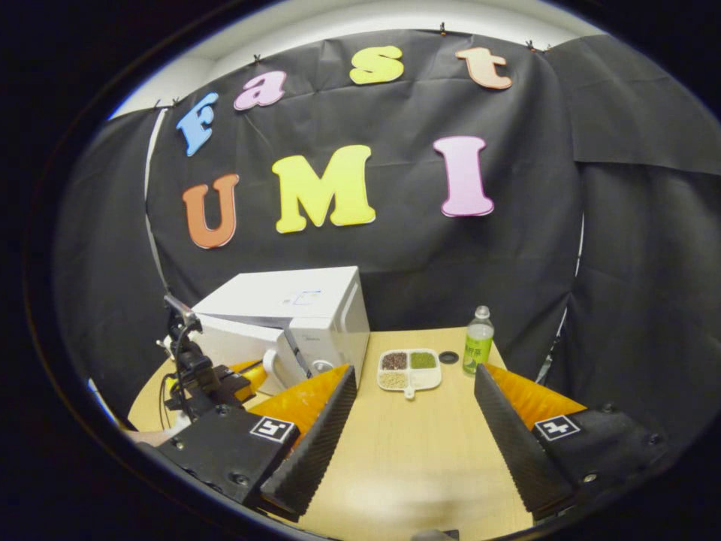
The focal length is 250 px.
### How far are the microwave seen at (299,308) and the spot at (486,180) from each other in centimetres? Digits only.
66.2

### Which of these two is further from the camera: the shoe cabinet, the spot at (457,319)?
shoe cabinet not visible

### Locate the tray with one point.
(410,368)

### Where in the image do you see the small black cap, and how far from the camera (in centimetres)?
(449,357), 57.1 cm

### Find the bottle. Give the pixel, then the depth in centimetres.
(478,342), 44.0 cm

